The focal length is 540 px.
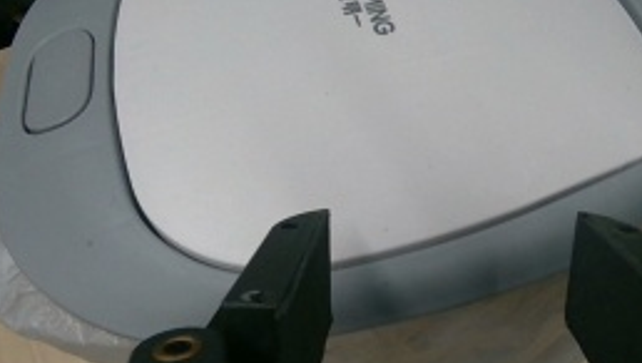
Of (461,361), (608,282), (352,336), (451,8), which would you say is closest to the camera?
(608,282)

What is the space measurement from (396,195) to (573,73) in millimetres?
63

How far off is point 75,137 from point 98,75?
2.2 centimetres

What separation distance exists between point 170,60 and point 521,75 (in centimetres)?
10.0

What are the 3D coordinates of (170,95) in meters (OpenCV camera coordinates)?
(-0.040, -0.023, 0.157)

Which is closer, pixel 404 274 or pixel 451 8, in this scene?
pixel 404 274

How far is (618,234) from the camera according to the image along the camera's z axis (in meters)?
0.081

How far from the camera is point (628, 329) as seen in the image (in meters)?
0.072

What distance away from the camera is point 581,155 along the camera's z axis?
4.92 inches

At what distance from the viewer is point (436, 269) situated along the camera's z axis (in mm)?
116

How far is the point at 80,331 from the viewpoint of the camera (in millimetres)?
133

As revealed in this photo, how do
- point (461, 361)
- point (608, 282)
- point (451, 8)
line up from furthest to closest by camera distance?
point (451, 8), point (461, 361), point (608, 282)

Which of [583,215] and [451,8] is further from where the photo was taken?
[451,8]

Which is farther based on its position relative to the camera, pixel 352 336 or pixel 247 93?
pixel 247 93

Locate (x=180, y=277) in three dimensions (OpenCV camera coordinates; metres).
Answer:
(-0.031, 0.022, 0.125)

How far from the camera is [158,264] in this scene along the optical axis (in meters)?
0.128

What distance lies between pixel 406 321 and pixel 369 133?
0.159 feet

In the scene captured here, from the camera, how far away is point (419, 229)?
12.0 centimetres

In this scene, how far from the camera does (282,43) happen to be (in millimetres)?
163

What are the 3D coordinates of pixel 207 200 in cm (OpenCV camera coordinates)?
(-2.6, 0.5, 13.5)

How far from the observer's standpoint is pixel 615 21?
153 mm

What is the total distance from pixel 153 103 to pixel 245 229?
52 mm

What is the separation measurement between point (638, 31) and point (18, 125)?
179mm
